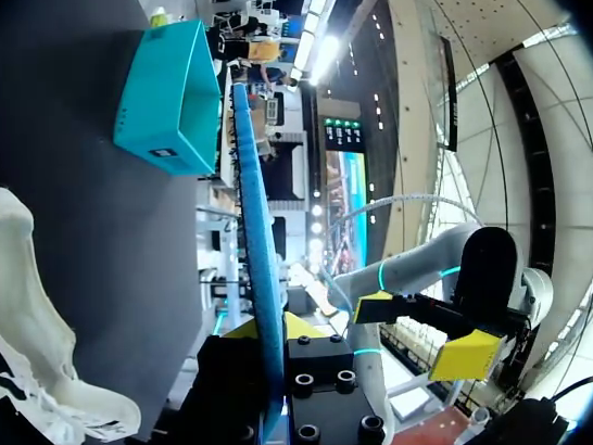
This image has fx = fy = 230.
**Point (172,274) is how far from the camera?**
About 633 mm.

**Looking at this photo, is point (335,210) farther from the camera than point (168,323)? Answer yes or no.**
Yes

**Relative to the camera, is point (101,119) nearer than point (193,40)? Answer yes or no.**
Yes

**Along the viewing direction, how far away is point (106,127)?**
274 mm, roughly.

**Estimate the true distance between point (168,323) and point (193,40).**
Looks like 732 mm.

